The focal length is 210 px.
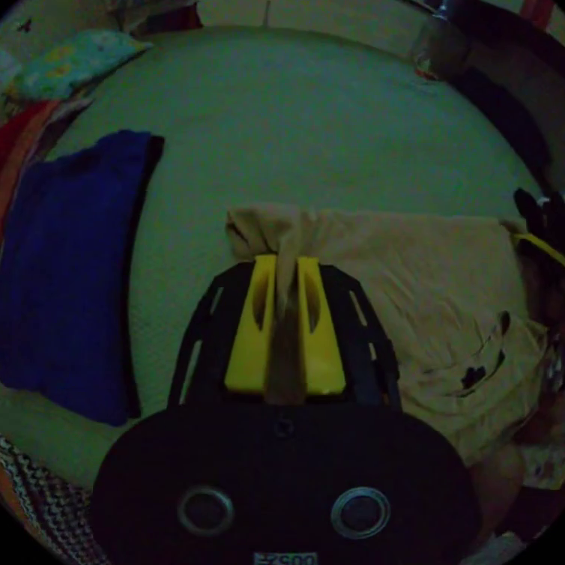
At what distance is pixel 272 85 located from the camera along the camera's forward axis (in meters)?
0.362

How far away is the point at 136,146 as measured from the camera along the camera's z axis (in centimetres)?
23.0

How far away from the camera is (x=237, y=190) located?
257mm

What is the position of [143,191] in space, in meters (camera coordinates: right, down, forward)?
(-0.194, -0.123, 0.239)

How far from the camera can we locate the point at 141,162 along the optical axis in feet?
0.751

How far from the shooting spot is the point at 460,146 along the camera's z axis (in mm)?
388

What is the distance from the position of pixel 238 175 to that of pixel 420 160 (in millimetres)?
363

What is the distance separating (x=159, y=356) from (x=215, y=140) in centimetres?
32.2

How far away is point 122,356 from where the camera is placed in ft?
0.604

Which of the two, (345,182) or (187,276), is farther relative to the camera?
(345,182)

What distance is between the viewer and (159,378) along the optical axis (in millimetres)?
198

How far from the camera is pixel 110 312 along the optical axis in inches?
7.18

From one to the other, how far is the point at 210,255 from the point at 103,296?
13.4 cm

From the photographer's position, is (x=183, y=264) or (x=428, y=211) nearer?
(x=183, y=264)

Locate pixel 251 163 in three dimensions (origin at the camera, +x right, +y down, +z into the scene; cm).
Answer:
(-4.6, -16.9, 27.1)

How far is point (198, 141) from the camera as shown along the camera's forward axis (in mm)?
282

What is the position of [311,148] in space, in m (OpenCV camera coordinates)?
(0.046, -0.214, 0.295)

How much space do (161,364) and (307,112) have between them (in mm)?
476

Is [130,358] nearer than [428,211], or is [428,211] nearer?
[130,358]

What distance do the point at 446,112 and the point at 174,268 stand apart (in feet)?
3.457

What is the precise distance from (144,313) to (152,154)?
0.231 meters
